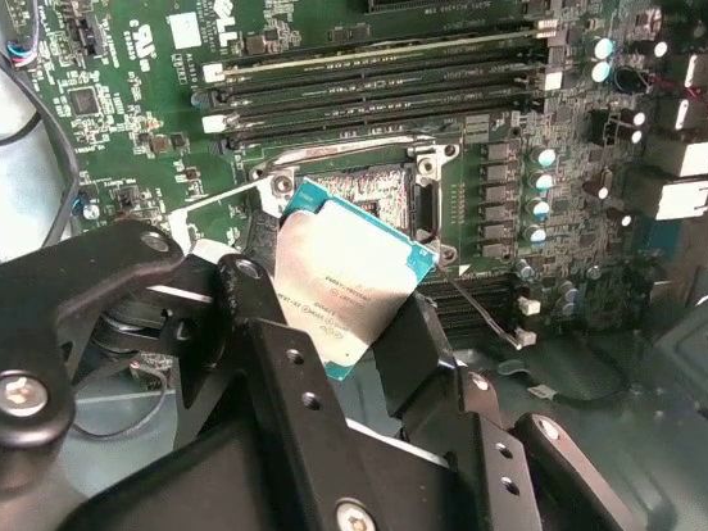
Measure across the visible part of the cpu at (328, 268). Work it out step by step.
Actual span: about 4.3 cm
Edge pixels: (278, 227), (390, 320)
Span in the image = sqrt((390 - 278)^2 + (320 - 227)^2) = 146 px
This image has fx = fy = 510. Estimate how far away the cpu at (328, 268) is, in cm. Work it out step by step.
Depth = focal length * actual span / span in the image = 510 * 4.3 / 146 = 15.0 cm
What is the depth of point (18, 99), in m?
0.245
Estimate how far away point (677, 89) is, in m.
0.226
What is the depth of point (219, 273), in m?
0.112
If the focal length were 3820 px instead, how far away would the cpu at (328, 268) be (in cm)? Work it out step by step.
Depth = focal length * actual span / span in the image = 3820 * 4.3 / 146 = 112.5 cm
